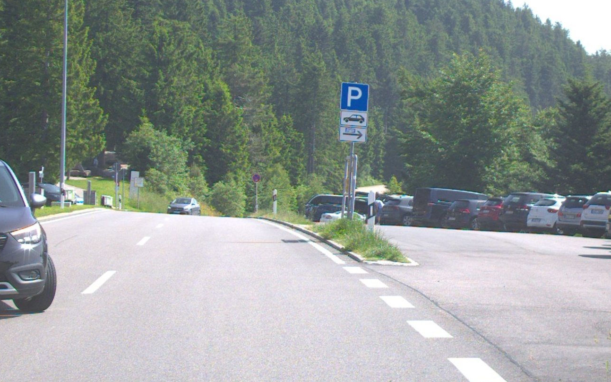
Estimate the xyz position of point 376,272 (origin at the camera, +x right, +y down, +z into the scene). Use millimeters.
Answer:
(1016, 1152, 23188)

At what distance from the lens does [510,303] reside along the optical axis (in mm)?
18103

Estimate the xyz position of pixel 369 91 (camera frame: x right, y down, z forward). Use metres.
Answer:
(1.37, -2.10, 34.52)

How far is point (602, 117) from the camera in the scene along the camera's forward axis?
77285 mm

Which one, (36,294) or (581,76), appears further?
(581,76)

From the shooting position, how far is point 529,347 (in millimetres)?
13636

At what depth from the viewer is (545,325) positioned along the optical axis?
15564 millimetres

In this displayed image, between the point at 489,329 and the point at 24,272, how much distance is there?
4.55 m

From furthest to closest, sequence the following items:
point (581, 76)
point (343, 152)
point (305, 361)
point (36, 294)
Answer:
point (581, 76) > point (343, 152) > point (36, 294) > point (305, 361)

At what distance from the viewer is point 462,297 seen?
1879 cm

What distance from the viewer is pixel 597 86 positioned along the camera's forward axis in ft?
257

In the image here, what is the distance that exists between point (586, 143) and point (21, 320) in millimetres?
63762

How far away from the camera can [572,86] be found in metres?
78.4

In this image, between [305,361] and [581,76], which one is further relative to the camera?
[581,76]

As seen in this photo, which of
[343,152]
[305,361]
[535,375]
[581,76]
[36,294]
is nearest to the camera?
[535,375]

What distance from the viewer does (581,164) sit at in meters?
77.1

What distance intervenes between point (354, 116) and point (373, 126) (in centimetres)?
64

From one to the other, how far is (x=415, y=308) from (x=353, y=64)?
1776cm

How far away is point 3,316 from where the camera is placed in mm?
16181

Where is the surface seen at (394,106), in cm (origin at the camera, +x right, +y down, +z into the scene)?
(188, -178, 3419)

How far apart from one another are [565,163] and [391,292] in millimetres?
59929

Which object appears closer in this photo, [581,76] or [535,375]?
[535,375]

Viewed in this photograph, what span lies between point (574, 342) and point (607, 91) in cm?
6540
